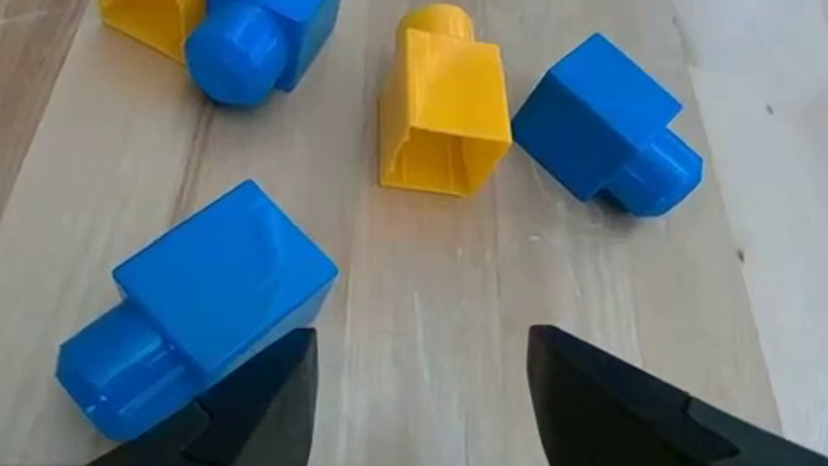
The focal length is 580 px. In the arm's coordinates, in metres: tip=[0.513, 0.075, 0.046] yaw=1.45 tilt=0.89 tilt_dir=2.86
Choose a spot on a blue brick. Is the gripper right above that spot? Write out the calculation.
Blue brick: at (202, 309)
Going straight down, the gripper lands at: (373, 411)
Offset right in the image ~ -0.043 m
Offset up in the image ~ 0.011 m
Image right, in the arm's axes = (cos(yaw), sin(yaw)) = (cos(1.45), sin(1.45)) = (0.121, 0.993)
Image up, in the arm's axes = (-sin(yaw), cos(yaw)) = (-0.993, 0.121)
Move = offset right * image right + offset up * image up = -0.043 * (0.121, 0.993) + 0.011 * (-0.993, 0.121) = (-0.016, -0.041) m
New position = tip + move = (0.513, 0.075) + (-0.016, -0.041) = (0.497, 0.034) m
Distance to move = sqrt((-0.016)**2 + (-0.041)**2) = 0.044 m
Lined up (within 0.02 m)? 0.044 >= 0.02, so no
